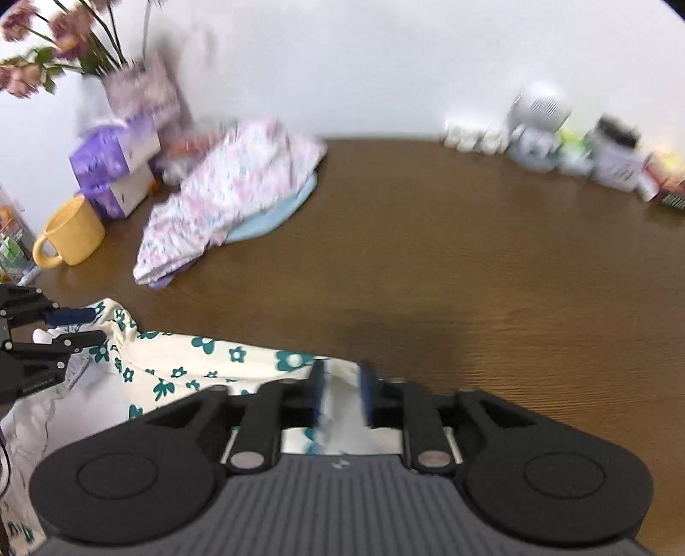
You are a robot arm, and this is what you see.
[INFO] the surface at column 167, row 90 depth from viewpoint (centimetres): 44.2
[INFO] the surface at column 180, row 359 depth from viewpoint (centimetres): 24.7
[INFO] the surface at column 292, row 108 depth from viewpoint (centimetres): 50.3
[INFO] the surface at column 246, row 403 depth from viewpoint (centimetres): 8.3
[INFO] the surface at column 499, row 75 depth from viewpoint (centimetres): 37.4
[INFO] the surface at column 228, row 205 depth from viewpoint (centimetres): 35.6
